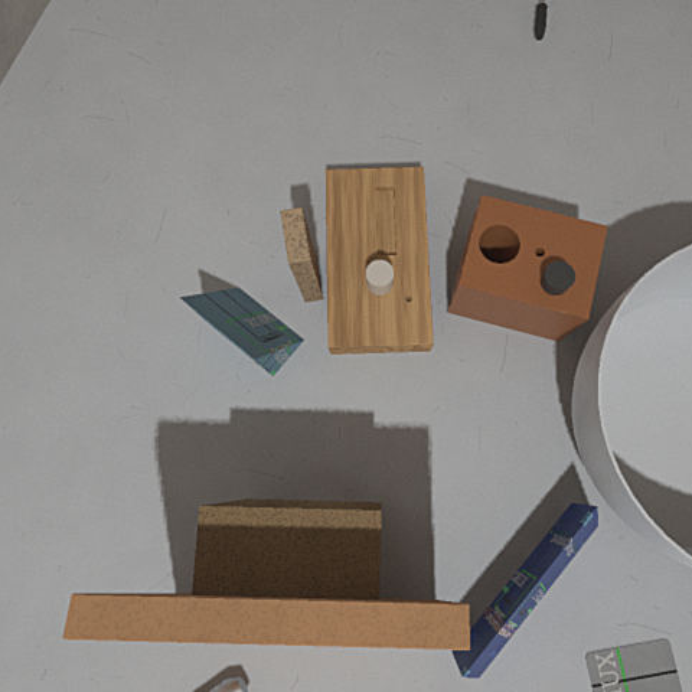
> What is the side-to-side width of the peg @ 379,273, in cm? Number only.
1.8
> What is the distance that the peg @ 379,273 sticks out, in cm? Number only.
1.8
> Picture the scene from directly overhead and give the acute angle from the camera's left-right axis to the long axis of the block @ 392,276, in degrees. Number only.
89
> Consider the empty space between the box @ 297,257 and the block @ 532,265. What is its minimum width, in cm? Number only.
8.8
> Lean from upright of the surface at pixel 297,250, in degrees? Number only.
90
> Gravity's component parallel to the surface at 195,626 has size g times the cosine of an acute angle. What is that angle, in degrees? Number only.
80
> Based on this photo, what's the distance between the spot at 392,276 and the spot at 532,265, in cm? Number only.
8.7
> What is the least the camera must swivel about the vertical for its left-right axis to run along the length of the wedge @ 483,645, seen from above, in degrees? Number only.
47
